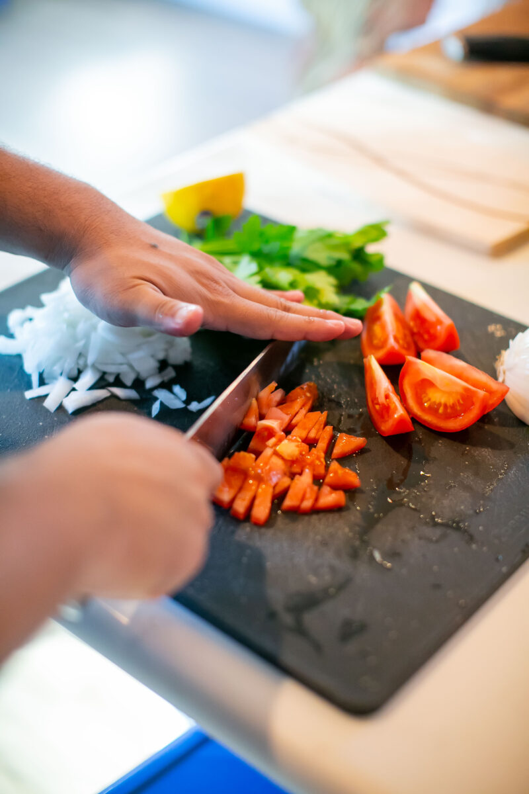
A gripper closing on the red tomato seen at (440, 397) needs an opening of about 0.035m.
The yellow lemon wedge seen at (205, 200) and the tomato wedge seen at (468, 376) sit about 0.259m from each other.
Weighing the red tomato seen at (440, 397) against the yellow lemon wedge seen at (205, 200) for camera distance, the nearer is the red tomato.
From the red tomato seen at (440, 397) to the knife seen at (241, 396) it is 0.124m.
